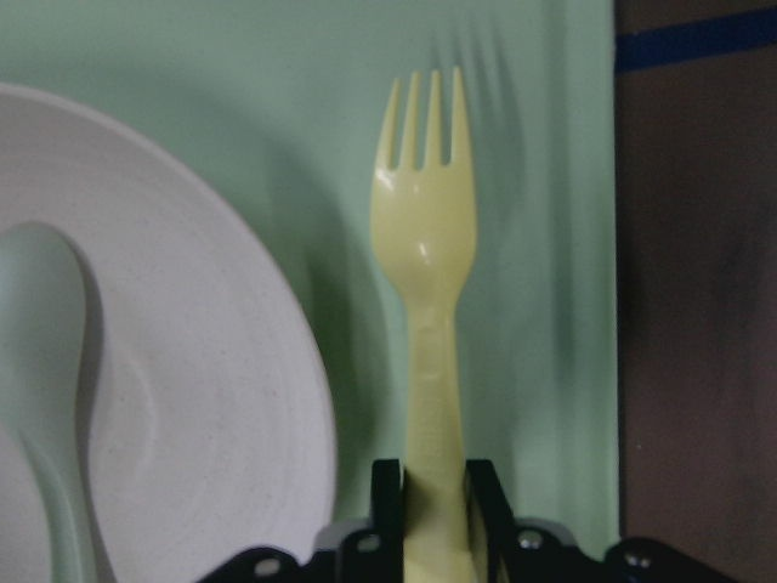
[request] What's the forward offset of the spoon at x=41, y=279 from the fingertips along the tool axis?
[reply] 0.016 meters
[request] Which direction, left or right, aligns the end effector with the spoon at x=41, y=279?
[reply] Left
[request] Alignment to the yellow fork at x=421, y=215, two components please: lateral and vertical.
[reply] 0.004 meters left, 0.079 meters up
